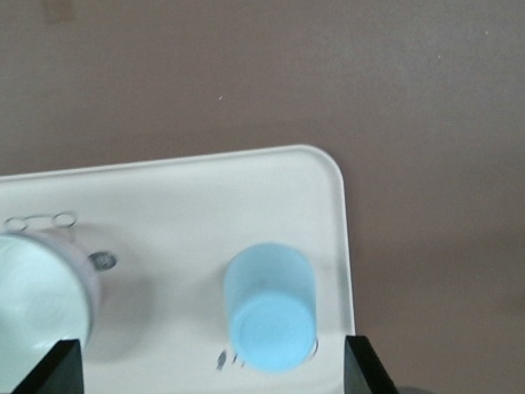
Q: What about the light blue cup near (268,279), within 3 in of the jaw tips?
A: nope
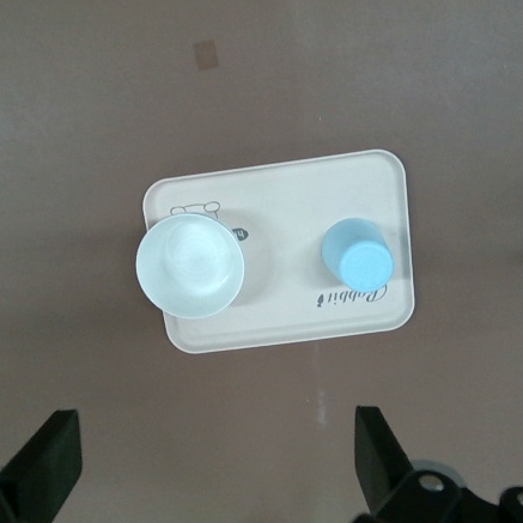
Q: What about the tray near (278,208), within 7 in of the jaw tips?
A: nope
